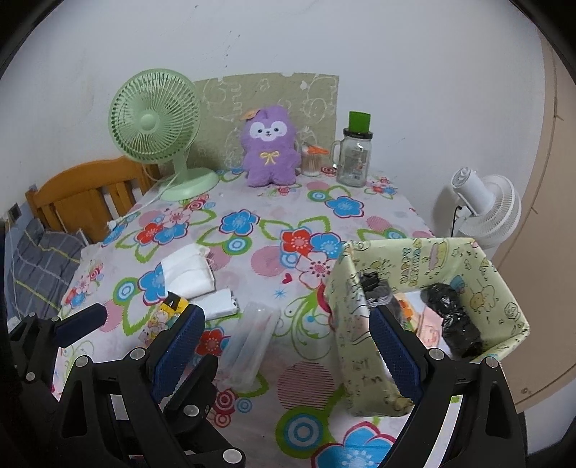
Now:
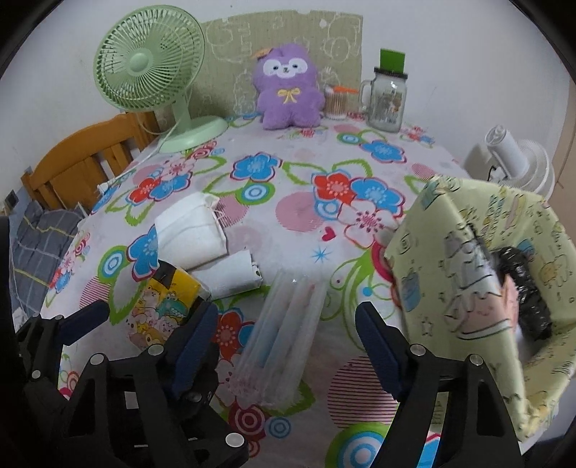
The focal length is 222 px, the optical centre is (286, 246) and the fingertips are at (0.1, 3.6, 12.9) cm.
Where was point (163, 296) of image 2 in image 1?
[171, 315]
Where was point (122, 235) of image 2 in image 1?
[133, 269]
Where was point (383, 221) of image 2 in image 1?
[331, 268]
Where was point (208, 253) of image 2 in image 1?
[201, 289]
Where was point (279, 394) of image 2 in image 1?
[244, 382]
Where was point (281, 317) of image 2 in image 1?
[247, 333]
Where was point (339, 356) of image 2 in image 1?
[286, 360]
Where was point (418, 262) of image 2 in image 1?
[338, 298]
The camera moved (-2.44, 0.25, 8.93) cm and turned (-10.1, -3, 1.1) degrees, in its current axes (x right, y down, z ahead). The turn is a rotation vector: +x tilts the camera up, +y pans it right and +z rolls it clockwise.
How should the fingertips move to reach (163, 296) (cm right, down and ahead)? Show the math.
Match in image 1: (171, 315)
Lens distortion: too large to triangulate
Estimated depth ~ 14.5 cm
Right of the camera ~ -9.2 cm
Down from the camera ~ 3.7 cm
From the fingertips = (right, down, depth) - fingertips = (-9.2, 3.7, 14.5) - (0.1, 3.6, 12.9) = (-9.3, 0.1, 1.6) cm
If I closed now, would that point be between the fingertips? no
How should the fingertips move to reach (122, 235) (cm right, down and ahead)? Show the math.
Match in image 1: (133, 269)
Lens distortion: large, but it mostly cancels out here
Without the rotation = (133, 269) rotated by (10.1, 3, -1.1) degrees = (150, 232)
Disparity in x = 150 - 122 = 28 px
Pixels from centre = 150 - 286 = -136 px
Depth = (focal length * move right - pixels from centre * move ahead) / disparity = (222 * (-2.44) - (-136) * 8.93) / 28 = (-541.68 - (-1214.48)) / 28 = 672.8 / 28 = 24.0 cm
Right of the camera ~ -22.0 cm
Down from the camera ~ -1.5 cm
From the fingertips = (right, down, depth) - fingertips = (-22.0, -1.5, 24.0) - (0.1, 3.6, 12.9) = (-22.1, -5.1, 11.1) cm
If I closed now, would that point be between the fingertips? no
